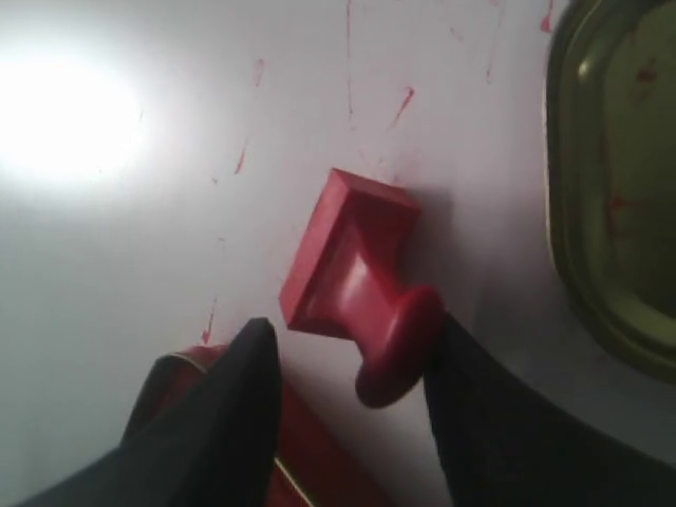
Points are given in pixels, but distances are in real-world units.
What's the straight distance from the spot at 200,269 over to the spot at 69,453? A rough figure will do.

135mm.

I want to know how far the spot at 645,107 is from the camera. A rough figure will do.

109mm.

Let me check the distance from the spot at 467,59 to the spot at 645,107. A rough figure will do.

44mm.

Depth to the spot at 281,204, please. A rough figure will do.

171mm.

